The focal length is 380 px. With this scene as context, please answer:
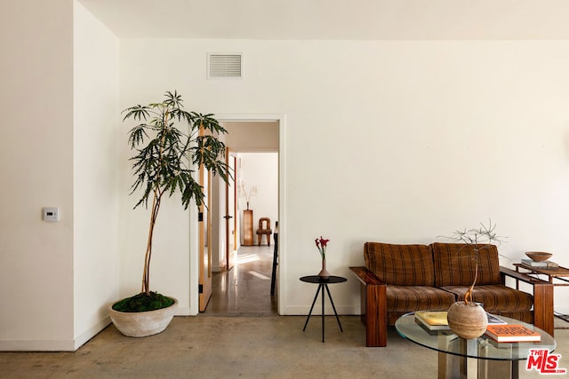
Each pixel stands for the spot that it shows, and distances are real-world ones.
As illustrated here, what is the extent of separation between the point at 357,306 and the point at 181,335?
72.4 inches

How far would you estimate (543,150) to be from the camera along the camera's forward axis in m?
4.11

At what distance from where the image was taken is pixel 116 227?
398cm

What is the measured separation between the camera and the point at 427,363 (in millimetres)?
2898

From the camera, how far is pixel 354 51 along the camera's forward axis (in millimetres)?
4109

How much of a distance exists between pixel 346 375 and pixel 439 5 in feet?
10.5

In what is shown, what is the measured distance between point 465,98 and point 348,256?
214 cm

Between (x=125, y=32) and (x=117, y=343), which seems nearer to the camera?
(x=117, y=343)

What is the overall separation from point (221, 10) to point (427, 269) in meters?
3.15

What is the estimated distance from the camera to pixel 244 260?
24.3 ft

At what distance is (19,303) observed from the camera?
3135 mm

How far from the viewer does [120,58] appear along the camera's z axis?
404 centimetres

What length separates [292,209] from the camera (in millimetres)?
4082

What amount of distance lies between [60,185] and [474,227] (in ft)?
13.4

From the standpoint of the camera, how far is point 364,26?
12.3 ft

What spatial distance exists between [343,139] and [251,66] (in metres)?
1.29

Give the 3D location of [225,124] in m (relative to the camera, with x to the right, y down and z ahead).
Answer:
(-1.05, -1.15, 6.69)

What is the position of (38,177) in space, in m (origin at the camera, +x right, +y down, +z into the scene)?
(-2.06, -0.10, 3.15)

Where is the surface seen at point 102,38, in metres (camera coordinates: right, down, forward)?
(-1.79, -1.49, 3.70)

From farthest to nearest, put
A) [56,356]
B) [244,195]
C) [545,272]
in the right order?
1. [244,195]
2. [545,272]
3. [56,356]

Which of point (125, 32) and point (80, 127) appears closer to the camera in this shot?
point (80, 127)

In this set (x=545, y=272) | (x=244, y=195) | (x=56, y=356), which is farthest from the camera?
(x=244, y=195)

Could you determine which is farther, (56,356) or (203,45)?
(203,45)
